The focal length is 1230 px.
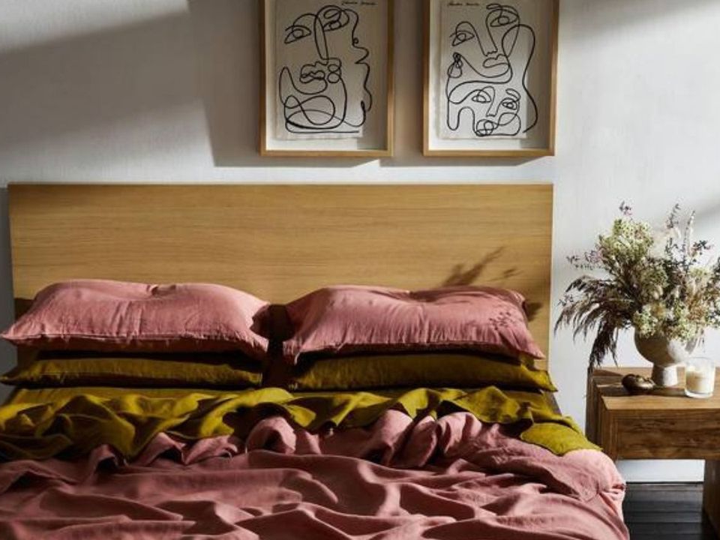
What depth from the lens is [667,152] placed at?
387 centimetres

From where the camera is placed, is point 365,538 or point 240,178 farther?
point 240,178

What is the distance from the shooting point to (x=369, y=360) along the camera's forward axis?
3.45 meters

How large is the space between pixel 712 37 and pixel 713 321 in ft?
3.10

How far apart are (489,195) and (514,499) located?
4.38 ft

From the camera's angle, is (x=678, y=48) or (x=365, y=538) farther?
(x=678, y=48)

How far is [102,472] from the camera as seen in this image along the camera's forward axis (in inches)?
114

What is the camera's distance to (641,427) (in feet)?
11.2

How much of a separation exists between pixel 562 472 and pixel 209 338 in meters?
1.13

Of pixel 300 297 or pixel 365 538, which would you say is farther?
pixel 300 297

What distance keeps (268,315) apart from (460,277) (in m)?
0.62

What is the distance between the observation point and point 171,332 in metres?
3.47

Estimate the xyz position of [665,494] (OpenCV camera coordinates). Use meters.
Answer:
(0.98, 0.72, 3.93)

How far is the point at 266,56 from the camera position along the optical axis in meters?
3.76

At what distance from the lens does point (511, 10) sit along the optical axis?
3.76 metres

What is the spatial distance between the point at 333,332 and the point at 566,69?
3.73ft

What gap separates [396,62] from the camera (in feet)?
12.5

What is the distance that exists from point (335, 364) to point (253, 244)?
23.2 inches

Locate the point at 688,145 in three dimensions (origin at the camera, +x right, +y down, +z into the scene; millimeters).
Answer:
(1036, -394, 3870)

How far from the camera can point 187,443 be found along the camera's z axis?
9.77ft

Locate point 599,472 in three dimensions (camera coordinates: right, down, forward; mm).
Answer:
(566, 478, 2898)
